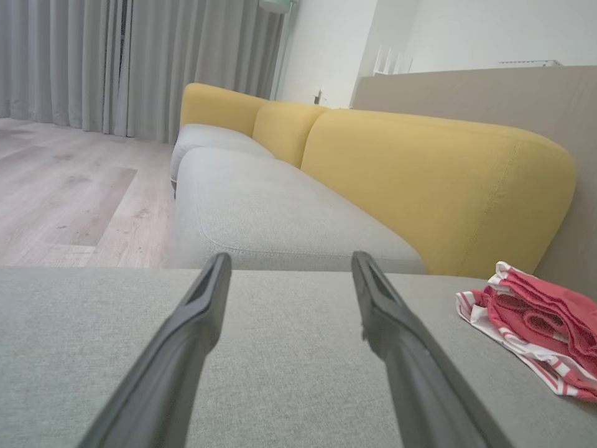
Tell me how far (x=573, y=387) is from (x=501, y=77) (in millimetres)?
1051

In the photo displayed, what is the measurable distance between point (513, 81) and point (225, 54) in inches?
115.71

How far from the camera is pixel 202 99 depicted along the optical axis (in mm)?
2514

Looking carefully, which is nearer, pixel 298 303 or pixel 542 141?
pixel 298 303

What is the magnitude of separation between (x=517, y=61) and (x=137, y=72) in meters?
3.117

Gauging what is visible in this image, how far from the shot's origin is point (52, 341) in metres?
0.212

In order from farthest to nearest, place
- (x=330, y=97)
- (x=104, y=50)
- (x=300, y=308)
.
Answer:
(x=104, y=50) > (x=330, y=97) > (x=300, y=308)

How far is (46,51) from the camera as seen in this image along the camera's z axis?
2.659 metres

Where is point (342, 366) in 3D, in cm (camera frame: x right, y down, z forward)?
(3.7, 12.1, 25.4)

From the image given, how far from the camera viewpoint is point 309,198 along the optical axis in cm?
86.7

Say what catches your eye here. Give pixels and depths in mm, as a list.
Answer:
- wood floor (15, 187): 1325 mm

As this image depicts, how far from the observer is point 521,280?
36.1cm

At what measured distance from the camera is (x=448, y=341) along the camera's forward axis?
0.328 meters

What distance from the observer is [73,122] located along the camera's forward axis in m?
2.884

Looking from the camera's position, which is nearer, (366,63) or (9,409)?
(9,409)

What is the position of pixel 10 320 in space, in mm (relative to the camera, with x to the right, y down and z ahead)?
(-228, 76, 223)

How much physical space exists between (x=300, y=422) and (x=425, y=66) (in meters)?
1.911

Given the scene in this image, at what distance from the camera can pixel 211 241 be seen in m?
0.561
